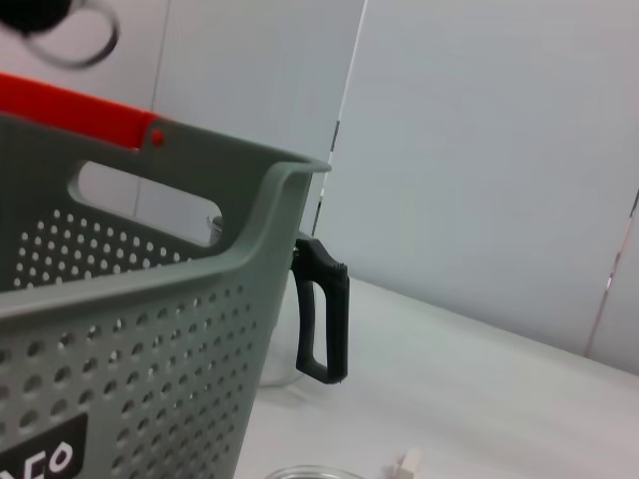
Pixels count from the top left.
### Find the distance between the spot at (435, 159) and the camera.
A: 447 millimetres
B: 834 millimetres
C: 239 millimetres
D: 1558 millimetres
B

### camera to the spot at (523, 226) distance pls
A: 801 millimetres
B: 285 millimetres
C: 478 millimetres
A

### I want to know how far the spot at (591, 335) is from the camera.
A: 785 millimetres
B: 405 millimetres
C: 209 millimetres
A

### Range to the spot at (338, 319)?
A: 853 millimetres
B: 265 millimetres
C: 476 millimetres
C

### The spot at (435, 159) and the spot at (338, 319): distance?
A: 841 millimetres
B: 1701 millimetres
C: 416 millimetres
C

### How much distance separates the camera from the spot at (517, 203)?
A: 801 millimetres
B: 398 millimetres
A

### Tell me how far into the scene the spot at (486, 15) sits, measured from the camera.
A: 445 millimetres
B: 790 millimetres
B

